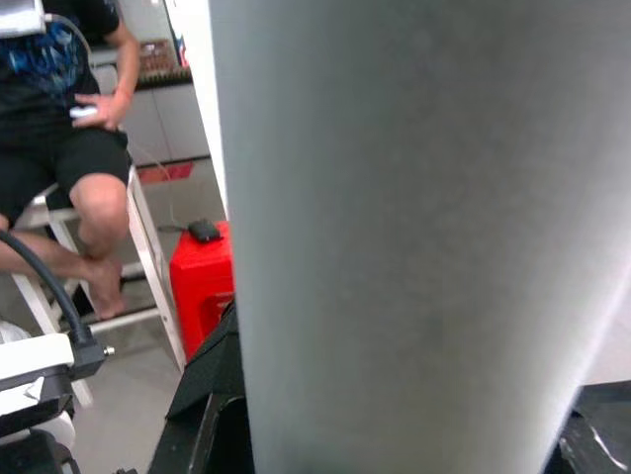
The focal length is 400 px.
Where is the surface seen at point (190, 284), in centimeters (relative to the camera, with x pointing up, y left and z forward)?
(-11.9, 31.5, 100.5)

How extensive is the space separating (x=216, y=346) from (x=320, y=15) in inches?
2.32

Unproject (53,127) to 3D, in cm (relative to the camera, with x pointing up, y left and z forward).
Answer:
(28.9, 69.0, 104.7)

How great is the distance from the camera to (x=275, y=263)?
53 mm

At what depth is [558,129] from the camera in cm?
4.3

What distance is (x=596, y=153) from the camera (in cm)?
4.4

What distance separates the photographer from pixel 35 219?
102.3 centimetres

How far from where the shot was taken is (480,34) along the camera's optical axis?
40 mm

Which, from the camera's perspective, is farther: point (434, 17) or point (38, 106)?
point (38, 106)

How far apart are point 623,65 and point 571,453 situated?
0.056m

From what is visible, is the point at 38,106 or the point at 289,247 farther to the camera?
the point at 38,106

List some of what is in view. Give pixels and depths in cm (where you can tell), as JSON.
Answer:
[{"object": "red container", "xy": [202, 280]}, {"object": "seated person", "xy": [68, 147], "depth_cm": 103.8}]

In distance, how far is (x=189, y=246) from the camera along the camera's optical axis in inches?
42.32

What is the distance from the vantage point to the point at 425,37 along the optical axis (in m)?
0.040

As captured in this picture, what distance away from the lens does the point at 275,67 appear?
0.045 meters

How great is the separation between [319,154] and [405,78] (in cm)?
1.2

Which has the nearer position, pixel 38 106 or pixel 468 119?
pixel 468 119

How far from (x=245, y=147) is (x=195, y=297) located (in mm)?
1033
